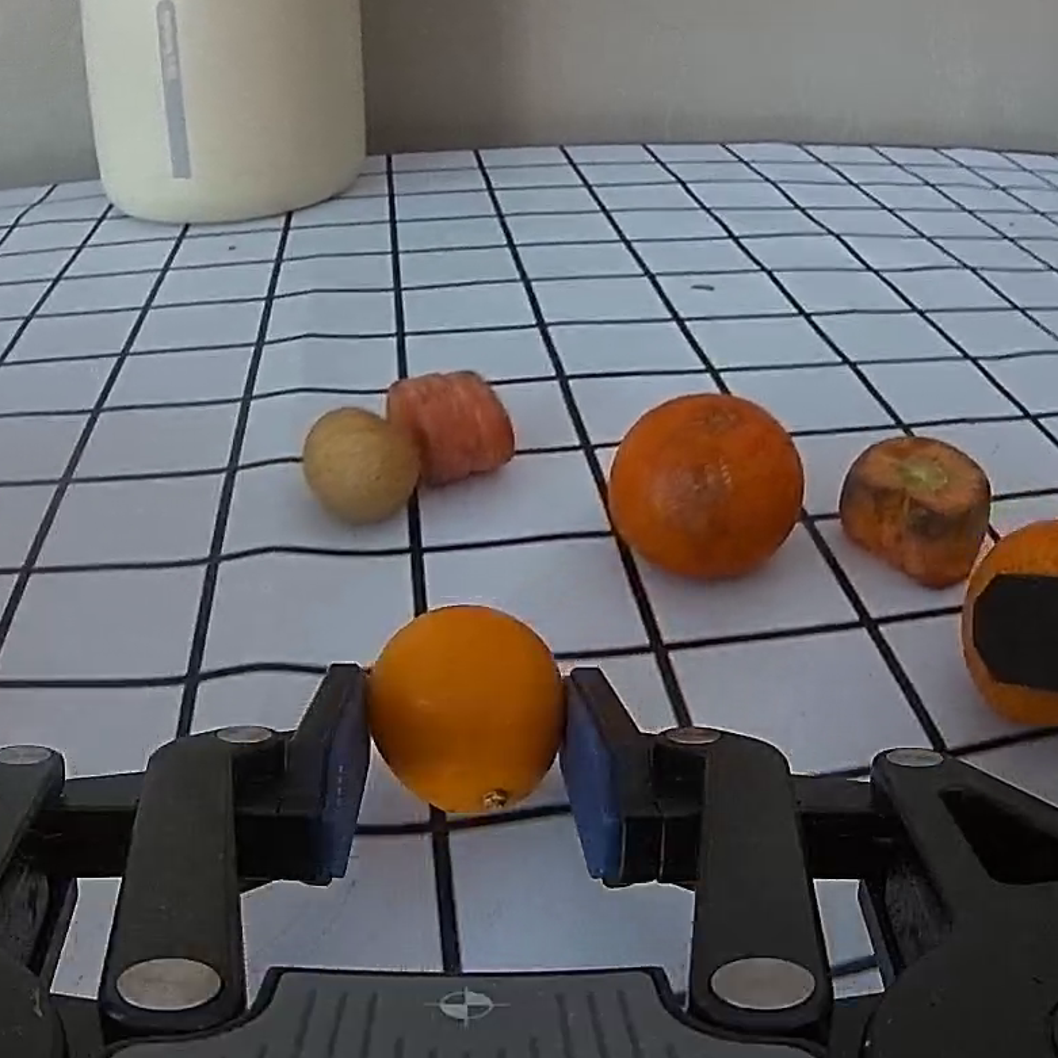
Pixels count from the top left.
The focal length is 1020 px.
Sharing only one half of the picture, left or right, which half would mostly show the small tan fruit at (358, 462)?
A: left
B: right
A: left
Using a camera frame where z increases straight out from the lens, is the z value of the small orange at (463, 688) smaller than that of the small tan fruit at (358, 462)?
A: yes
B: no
A: yes
